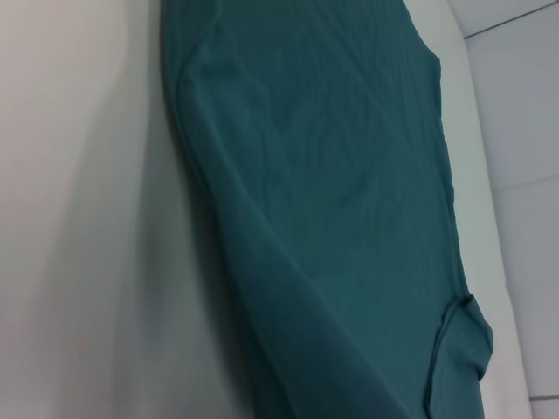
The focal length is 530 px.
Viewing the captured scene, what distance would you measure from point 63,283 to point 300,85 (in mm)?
240

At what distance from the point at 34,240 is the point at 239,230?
91 mm

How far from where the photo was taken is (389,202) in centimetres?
46.9

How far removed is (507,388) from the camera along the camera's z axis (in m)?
0.712

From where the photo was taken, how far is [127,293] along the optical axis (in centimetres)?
19.4

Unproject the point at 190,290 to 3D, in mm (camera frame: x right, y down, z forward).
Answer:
(-35, 33, 223)

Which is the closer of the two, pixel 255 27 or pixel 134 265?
pixel 134 265

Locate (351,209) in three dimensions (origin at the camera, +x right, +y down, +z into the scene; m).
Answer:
(0.058, -0.003, 0.392)

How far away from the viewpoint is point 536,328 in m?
0.884

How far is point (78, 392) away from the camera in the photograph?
16.7 centimetres

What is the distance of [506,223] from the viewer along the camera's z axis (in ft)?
3.237

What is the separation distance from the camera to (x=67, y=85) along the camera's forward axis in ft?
0.636

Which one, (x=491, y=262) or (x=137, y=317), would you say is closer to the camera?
(x=137, y=317)

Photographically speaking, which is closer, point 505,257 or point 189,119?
point 189,119

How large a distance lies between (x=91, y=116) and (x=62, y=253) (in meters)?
0.055

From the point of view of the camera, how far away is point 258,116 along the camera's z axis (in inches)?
11.80

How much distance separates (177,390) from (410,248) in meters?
0.331

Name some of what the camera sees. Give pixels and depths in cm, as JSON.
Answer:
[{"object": "shirt", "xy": [332, 193], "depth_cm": 36.9}, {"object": "folded sleeve", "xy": [458, 341], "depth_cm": 53.0}]
